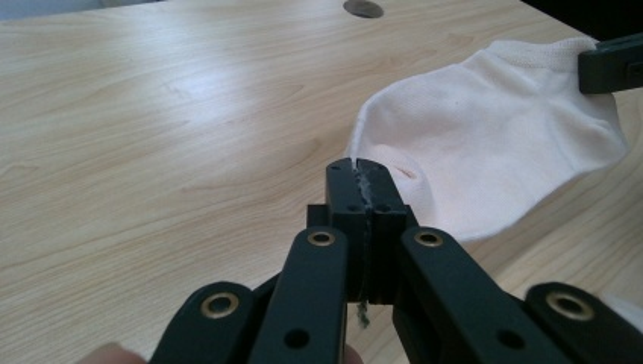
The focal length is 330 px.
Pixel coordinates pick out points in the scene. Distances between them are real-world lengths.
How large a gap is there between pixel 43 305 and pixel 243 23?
11.30 inches

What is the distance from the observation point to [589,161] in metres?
0.16

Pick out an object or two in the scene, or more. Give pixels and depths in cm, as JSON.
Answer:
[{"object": "sock", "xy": [492, 143], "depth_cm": 15.3}]

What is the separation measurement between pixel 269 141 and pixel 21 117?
0.16 metres

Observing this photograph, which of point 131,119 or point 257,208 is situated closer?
point 257,208

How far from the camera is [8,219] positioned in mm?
173

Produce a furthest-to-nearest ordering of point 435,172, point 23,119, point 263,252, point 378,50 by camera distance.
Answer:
point 378,50, point 23,119, point 263,252, point 435,172

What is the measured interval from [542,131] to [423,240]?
13.3 centimetres

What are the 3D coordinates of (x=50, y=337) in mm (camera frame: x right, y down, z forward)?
(-118, 68, 143)

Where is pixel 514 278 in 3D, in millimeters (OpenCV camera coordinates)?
(113, 56, 191)

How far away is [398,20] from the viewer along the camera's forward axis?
381 millimetres

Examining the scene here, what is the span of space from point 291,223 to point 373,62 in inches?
7.76

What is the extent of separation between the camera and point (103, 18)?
0.30 metres

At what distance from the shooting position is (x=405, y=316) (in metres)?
0.07

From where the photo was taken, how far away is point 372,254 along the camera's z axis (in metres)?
0.08

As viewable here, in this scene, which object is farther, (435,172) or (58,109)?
(58,109)

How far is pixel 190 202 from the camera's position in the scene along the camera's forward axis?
0.19 m

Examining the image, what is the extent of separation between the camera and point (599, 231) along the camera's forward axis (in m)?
0.22
